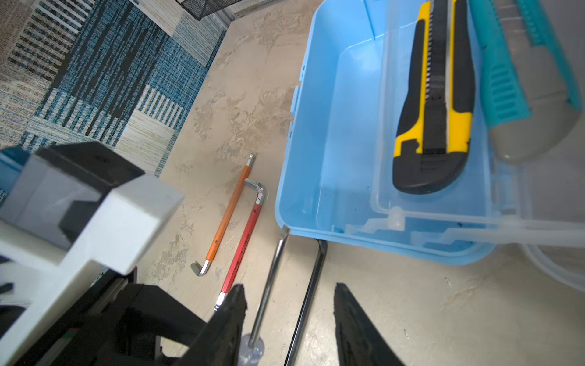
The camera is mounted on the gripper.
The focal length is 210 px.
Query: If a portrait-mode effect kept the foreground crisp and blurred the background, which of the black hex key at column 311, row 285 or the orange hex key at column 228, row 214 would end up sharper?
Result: the black hex key
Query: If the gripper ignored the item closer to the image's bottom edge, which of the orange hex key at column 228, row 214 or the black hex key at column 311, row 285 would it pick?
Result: the orange hex key
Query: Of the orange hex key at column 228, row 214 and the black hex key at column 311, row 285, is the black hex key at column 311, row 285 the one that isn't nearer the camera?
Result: no
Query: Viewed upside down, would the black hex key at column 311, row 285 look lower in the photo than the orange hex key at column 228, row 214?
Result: no
